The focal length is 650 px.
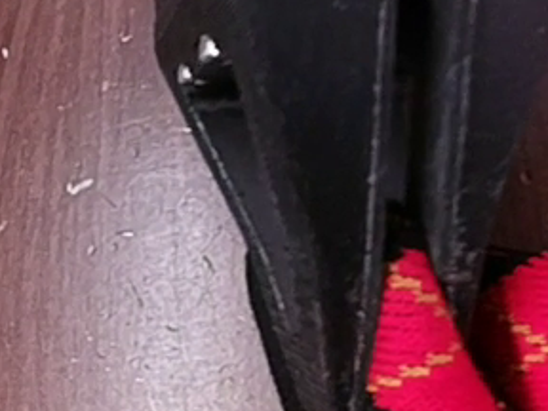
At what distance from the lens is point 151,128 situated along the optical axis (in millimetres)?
172

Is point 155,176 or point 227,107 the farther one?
point 155,176

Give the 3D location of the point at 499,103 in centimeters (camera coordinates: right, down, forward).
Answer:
(3.2, -1.5, 8.8)

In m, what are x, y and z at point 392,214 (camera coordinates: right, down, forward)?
(0.018, 0.001, 0.095)

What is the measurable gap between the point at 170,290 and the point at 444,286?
0.075 m

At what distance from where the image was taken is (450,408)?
0.091 meters

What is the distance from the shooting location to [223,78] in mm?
113

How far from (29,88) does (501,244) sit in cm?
14.4

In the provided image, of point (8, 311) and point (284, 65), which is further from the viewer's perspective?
point (8, 311)

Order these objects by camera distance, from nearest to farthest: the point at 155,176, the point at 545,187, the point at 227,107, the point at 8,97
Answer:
the point at 227,107, the point at 545,187, the point at 155,176, the point at 8,97

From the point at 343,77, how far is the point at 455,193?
1.01 inches

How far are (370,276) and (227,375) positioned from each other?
0.061 metres

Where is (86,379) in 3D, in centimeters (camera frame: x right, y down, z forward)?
(-4.5, 4.1, 14.6)

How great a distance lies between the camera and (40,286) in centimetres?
15.9

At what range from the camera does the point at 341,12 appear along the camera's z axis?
7.5 centimetres

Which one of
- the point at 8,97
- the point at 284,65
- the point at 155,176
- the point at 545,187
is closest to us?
the point at 284,65

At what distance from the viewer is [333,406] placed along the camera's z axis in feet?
0.319

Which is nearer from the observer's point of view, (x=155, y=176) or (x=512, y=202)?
(x=512, y=202)

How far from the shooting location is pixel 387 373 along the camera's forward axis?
0.304 ft

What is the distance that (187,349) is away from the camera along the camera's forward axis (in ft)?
0.473

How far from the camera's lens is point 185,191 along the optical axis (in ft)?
0.530

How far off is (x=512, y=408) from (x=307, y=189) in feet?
0.205

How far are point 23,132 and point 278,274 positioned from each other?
11.7cm
